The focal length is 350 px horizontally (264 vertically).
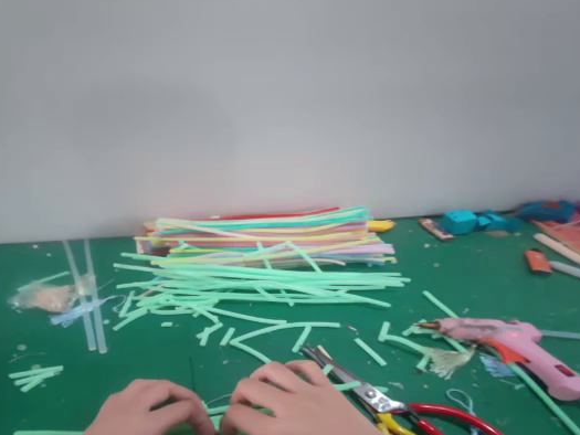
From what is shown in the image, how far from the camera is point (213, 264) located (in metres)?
0.428

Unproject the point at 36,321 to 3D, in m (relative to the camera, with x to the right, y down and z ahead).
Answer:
(-0.291, 0.155, 0.346)

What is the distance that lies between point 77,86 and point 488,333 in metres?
0.679

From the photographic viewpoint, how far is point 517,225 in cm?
68.2

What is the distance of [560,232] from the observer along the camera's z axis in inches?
26.26

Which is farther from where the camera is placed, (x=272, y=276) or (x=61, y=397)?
(x=272, y=276)

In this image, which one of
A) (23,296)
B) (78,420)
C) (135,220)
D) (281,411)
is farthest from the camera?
(135,220)

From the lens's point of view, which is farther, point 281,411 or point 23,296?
point 23,296

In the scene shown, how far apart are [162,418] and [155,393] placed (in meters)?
0.035

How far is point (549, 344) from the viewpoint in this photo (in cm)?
39.2

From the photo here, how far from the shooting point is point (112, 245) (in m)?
0.530

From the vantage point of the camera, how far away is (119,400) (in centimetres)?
22.9

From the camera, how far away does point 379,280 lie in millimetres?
467

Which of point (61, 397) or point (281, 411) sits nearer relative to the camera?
point (281, 411)

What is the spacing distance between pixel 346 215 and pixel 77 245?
413mm

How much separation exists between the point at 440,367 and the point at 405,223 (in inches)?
14.28

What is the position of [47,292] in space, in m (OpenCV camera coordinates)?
(-0.300, 0.119, 0.382)

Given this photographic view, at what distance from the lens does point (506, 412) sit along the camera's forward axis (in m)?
0.300

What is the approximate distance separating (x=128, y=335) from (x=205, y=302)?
101 mm

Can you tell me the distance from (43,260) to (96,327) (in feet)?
0.680

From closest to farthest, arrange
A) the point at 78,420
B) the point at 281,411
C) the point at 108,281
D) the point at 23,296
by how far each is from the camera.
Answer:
the point at 281,411 → the point at 78,420 → the point at 23,296 → the point at 108,281

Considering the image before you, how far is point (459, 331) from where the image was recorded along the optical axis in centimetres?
37.5

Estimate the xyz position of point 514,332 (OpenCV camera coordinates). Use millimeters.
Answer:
(227, 159, 376)
